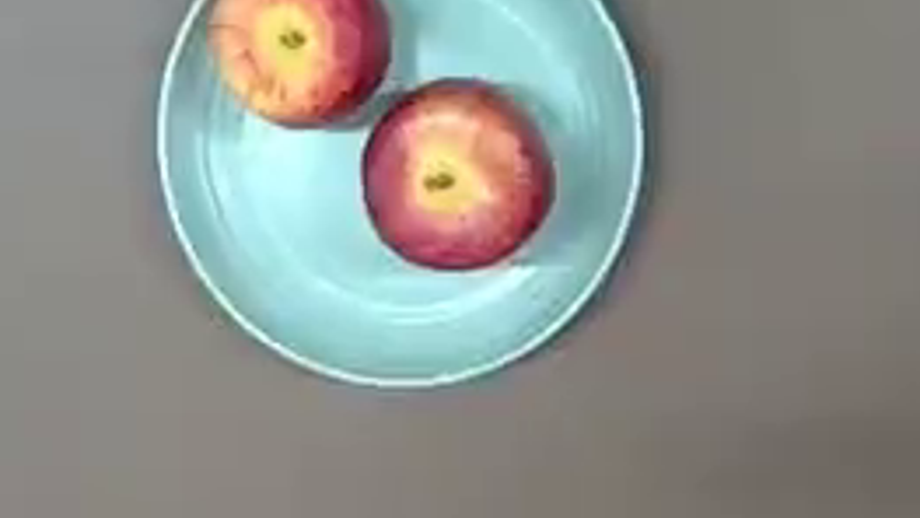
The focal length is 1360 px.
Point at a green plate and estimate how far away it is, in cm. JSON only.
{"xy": [484, 5], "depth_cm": 55.2}
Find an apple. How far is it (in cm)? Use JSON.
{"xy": [460, 183], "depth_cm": 51.5}
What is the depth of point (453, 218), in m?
0.518
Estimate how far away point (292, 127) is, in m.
0.537
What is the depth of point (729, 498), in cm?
60.1
